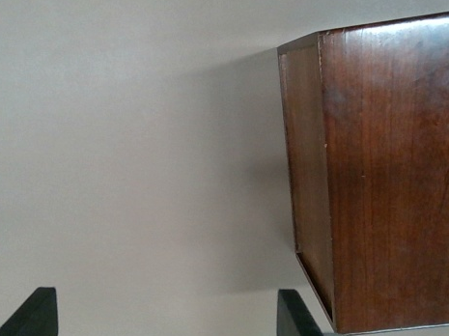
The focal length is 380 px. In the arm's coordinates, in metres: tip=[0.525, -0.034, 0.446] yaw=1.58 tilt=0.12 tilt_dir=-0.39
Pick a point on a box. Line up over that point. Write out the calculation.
Box: pixel (400, 173)
Where the gripper would land: (197, 150)
Offset right in the image ≈ 0.219 m
Offset up in the image ≈ 0.007 m, ignoring height (the point only appears below the landing spot because of the viewpoint)
Image right, in the arm's axes = (cos(yaw), sin(yaw)) = (cos(1.58), sin(1.58)) = (-0.009, 1.000)
Image up, in the arm's axes = (-sin(yaw), cos(yaw)) = (-1.000, -0.009)
Move = offset right · image right + offset up · image up = 0.219 · (-0.009, 1.000) + 0.007 · (-1.000, -0.009) = (-0.009, 0.219) m
New position = tip + move = (0.525, -0.034) + (-0.009, 0.219) = (0.516, 0.185) m
Length of the move = √((-0.009)² + 0.219²) = 0.219 m
Lined up before the move (within 0.02 m)? 0.219 ≥ 0.02, so no
